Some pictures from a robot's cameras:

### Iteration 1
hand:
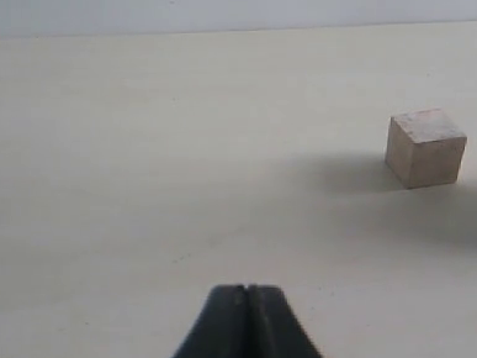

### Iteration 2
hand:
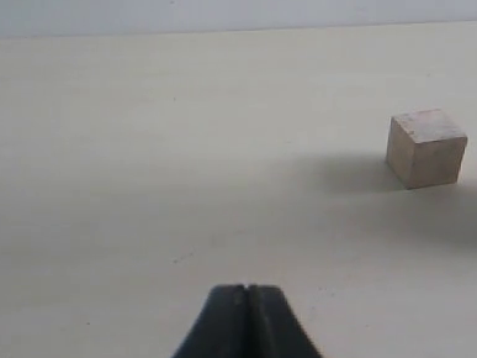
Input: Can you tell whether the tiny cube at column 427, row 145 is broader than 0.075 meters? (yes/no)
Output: no
